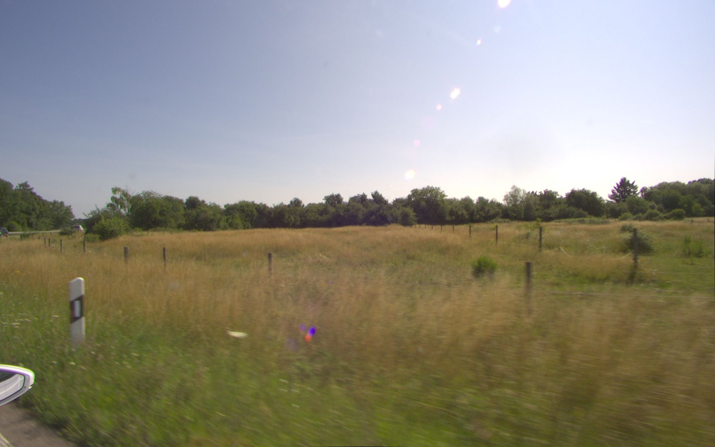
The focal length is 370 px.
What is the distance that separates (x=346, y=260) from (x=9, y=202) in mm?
86579

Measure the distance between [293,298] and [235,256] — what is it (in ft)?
57.4

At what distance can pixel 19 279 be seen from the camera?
12432 millimetres

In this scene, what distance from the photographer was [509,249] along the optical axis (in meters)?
22.8

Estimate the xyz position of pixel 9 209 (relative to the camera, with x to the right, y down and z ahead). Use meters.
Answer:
(-71.35, -4.19, 74.80)

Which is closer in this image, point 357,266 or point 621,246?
point 357,266

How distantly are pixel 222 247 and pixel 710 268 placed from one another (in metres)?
28.2

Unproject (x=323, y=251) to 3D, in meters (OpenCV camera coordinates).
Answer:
(-2.36, 1.43, 25.25)

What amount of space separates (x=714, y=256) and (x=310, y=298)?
68.8 feet

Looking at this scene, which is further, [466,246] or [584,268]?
[466,246]

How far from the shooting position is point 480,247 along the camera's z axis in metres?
27.7

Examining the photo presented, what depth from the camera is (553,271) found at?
15.4 m

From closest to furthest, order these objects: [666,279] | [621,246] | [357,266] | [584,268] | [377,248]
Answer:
[666,279]
[584,268]
[357,266]
[621,246]
[377,248]

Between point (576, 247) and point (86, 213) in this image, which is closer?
point (576, 247)

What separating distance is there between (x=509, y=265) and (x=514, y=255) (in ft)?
11.6

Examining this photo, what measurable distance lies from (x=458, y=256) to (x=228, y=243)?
17573 mm

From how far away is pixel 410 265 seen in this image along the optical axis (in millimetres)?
20051

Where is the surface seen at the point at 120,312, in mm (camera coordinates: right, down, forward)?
(-4567, 1512, 7021)

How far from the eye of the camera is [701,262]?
56.8 ft

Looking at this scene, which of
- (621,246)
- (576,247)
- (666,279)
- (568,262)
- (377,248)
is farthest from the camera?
(377,248)

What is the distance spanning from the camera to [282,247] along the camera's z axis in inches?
1109

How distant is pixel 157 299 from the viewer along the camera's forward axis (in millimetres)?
6888

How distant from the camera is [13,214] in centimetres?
7584
